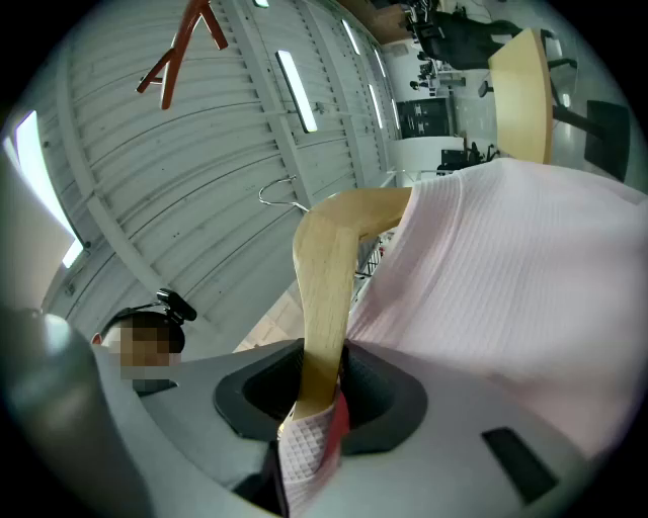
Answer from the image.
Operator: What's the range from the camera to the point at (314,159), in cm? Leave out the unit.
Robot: 217.1
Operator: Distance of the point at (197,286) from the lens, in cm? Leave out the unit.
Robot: 126.6
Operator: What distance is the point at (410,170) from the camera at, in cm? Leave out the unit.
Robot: 442.2
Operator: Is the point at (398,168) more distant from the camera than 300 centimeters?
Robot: yes
